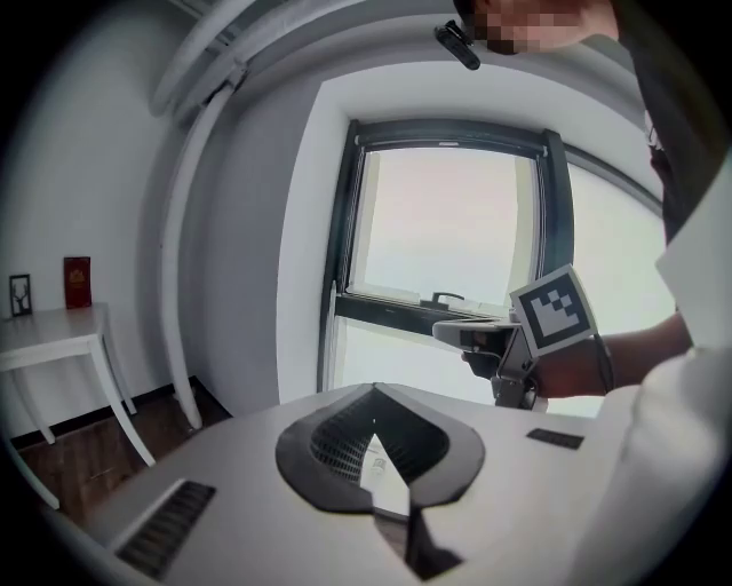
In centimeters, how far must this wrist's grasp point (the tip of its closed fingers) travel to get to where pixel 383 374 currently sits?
75.1

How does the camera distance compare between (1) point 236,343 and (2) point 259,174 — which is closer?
(2) point 259,174

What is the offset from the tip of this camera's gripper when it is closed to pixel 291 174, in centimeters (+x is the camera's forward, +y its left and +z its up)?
(34.2, 25.1, 43.0)

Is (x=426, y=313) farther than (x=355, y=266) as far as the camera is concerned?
No

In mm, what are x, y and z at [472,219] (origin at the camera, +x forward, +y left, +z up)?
(595, -415, 300)

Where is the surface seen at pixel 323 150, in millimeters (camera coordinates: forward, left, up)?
(534, 173, 548)

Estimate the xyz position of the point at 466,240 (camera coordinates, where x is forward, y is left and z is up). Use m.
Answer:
(0.617, -0.387, 0.213)

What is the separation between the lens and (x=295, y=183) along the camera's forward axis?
1.538 feet

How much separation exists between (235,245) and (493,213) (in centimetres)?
104.3

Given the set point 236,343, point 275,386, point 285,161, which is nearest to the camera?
point 285,161

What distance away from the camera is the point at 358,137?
0.63 m

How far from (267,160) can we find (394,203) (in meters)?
0.54

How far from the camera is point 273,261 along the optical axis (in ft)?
1.61

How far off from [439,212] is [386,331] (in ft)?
1.82

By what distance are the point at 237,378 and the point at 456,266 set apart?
3.596 feet

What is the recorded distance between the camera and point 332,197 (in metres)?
0.66

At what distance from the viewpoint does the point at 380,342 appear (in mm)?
767

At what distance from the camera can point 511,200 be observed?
525 millimetres

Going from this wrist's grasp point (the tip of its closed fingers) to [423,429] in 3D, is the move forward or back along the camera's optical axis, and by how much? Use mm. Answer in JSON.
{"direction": "back", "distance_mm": 47}

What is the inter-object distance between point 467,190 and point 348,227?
519mm

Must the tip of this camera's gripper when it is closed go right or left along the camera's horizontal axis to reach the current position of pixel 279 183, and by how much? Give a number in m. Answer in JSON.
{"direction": "left", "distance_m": 0.299}

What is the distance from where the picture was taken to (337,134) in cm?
58.1

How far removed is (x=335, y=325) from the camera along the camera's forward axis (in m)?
0.78

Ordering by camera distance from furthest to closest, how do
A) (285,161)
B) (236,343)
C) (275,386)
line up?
1. (236,343)
2. (275,386)
3. (285,161)

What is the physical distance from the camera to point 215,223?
665mm

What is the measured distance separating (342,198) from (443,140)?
0.50 metres

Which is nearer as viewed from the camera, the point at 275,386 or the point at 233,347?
the point at 275,386
